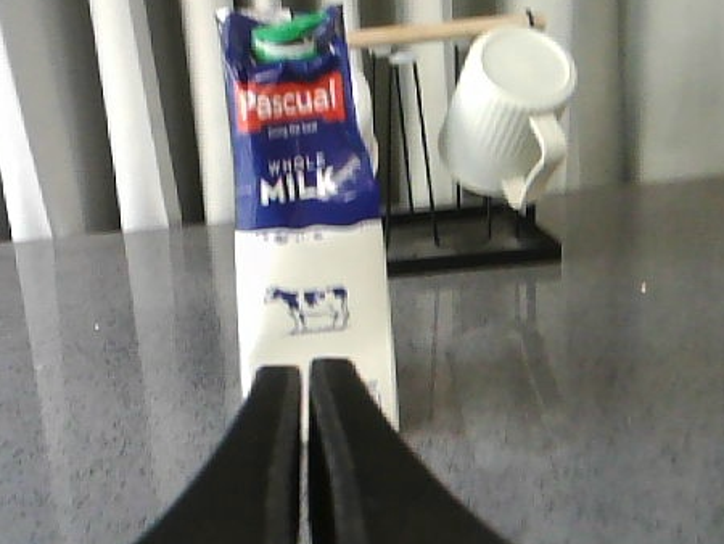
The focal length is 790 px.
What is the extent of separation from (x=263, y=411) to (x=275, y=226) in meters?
0.254

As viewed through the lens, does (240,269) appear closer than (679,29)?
Yes

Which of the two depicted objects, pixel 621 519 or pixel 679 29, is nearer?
pixel 621 519

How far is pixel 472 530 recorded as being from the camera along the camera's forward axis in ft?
0.242

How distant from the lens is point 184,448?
0.406 metres

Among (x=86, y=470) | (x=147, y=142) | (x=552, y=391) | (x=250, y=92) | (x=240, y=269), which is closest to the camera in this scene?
(x=250, y=92)

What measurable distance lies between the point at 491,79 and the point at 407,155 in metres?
0.189

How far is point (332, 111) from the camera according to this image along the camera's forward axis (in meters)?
0.348

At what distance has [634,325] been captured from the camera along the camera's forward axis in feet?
1.649

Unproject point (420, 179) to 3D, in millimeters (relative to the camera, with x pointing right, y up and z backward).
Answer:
(57, 90, -768)

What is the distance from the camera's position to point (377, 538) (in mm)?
72

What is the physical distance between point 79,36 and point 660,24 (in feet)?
1.872

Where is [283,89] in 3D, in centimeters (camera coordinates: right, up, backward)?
(-3.4, 8.0, -33.8)

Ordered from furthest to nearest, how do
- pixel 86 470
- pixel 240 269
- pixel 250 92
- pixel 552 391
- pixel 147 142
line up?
1. pixel 147 142
2. pixel 552 391
3. pixel 86 470
4. pixel 240 269
5. pixel 250 92

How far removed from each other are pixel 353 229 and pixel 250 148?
60 millimetres

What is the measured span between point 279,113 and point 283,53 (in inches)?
1.06

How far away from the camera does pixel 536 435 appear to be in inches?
15.65

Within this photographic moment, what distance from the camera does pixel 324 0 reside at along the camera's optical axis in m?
0.711

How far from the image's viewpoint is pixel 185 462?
394mm

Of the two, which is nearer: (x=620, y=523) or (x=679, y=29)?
(x=620, y=523)

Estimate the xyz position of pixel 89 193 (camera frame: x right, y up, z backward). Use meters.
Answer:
(-0.278, 0.079, -0.789)

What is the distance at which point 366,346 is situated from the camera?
37.9 cm
